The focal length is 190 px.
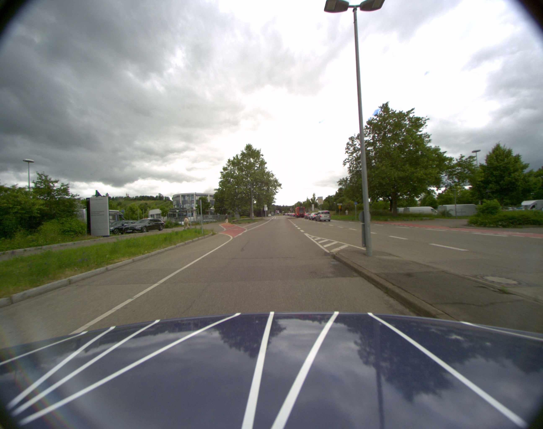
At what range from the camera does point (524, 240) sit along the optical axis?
9.16m

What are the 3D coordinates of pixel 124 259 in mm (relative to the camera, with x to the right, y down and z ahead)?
(-5574, 1598, 7191)

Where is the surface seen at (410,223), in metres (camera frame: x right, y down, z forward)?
(15.81, 0.78, 21.85)

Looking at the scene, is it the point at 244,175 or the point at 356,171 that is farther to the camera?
the point at 244,175

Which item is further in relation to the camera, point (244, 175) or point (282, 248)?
point (244, 175)

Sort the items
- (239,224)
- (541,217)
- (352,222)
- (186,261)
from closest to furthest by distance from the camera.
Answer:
1. (186,261)
2. (541,217)
3. (352,222)
4. (239,224)

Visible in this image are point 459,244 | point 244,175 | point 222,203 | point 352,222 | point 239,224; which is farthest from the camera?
point 222,203

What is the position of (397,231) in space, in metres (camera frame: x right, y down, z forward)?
(9.87, 1.16, 15.02)

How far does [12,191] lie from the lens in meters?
10.6

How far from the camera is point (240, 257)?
7.66 m

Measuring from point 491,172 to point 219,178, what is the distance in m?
47.2

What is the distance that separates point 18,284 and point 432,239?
16.0 m

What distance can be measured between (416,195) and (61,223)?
41884mm

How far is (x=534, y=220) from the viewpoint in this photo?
13716mm

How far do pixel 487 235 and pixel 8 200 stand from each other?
26614 millimetres

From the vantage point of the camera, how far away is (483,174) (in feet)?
77.7

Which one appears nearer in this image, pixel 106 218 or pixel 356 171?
pixel 106 218

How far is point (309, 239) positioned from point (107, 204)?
51.1ft

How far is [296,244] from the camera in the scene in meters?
10.5

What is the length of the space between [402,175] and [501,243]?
56.0 ft

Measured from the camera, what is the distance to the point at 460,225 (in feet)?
56.9

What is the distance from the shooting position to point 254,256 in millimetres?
7771

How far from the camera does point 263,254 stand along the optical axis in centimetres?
809
